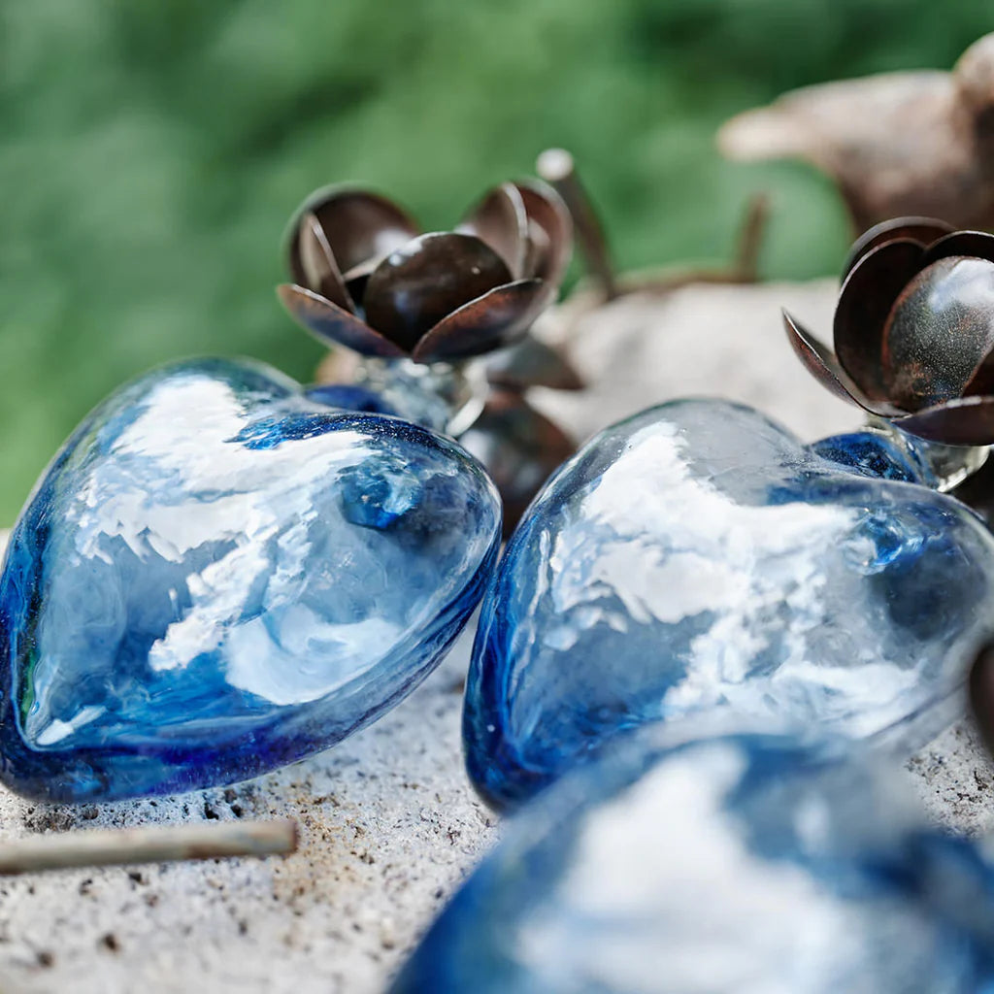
Q: To pick up the thin stick on stone at (580, 214), how wide is it across? Reply in plain English.
A: Around 5 millimeters, I'd say.
Q: Give me the longest visible dimension of the metal flower at (425, 273). Reply in plain English.
A: My estimate is 48 millimeters.
Q: Would you say the thin stick on stone at (580, 214) or the rusted metal petal at (872, 311) is farther from the camera? Reply in plain English.
A: The thin stick on stone lies farther out.
Q: i need the depth for the metal flower at (425, 273)
Reply in plain English.
A: Around 292 millimeters.
